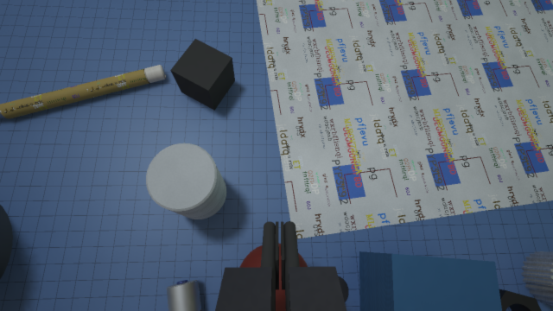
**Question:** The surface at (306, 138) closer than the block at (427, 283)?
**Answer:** no

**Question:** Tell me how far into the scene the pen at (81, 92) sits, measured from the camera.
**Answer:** ~206 mm

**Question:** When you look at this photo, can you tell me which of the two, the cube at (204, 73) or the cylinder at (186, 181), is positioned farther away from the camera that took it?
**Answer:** the cube

